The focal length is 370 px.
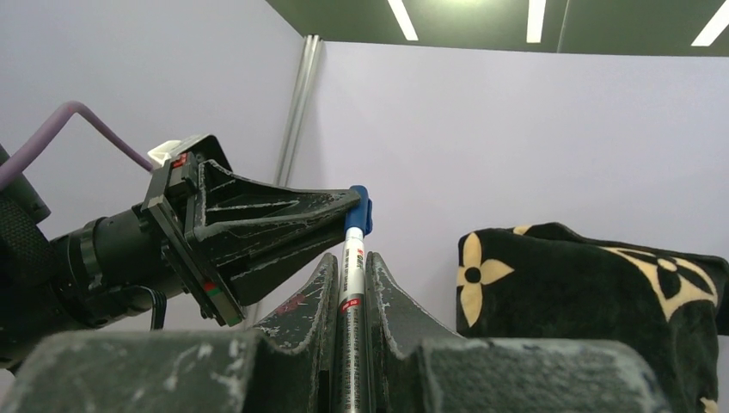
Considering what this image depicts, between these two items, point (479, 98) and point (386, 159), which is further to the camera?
point (386, 159)

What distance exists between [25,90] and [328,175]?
568 millimetres

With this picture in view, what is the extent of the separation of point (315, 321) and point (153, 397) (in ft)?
0.161

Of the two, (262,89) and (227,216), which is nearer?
(227,216)

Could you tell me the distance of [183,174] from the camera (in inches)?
8.32

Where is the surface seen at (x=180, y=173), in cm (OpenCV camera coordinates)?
(-10.9, -2.1, 21.8)

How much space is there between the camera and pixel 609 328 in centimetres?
49.1

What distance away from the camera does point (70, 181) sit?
0.530 m

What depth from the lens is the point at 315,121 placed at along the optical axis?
945 millimetres

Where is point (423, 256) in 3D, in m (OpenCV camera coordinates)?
(0.127, 0.104, 0.807)

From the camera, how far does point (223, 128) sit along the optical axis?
761 mm

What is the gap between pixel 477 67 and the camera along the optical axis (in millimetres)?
810

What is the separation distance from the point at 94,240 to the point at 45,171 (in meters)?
0.431

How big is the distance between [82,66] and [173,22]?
175 millimetres

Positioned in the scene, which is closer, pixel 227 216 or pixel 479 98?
pixel 227 216

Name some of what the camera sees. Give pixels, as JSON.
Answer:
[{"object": "marker", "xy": [351, 275]}]

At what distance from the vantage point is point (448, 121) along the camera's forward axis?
0.820m

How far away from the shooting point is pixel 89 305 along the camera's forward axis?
0.189m
